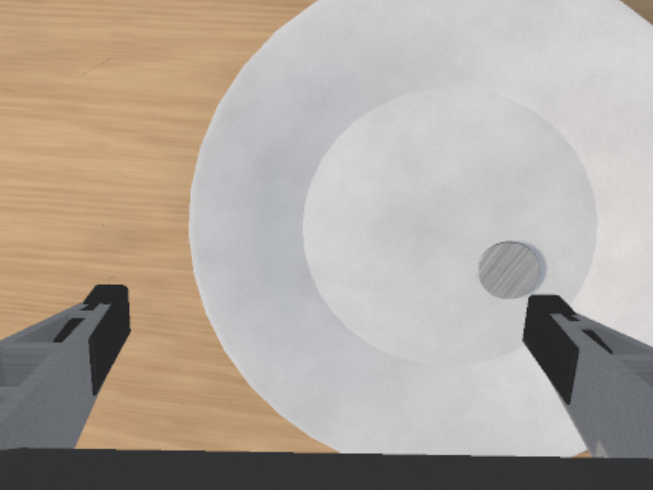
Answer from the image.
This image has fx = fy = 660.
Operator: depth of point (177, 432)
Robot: Estimated at 0.334m.
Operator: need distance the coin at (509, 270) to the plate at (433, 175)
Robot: It's about 0.051m.
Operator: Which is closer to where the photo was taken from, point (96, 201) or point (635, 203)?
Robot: Pretty sure it's point (635, 203).
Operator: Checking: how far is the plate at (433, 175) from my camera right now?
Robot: It's about 0.276m away.
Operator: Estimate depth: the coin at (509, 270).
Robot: About 0.281m.
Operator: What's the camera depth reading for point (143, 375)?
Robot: Roughly 0.327m from the viewpoint.
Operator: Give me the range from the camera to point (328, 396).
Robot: It's about 0.299m away.
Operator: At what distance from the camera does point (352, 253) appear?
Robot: Point (352, 253) sits about 0.290m away.
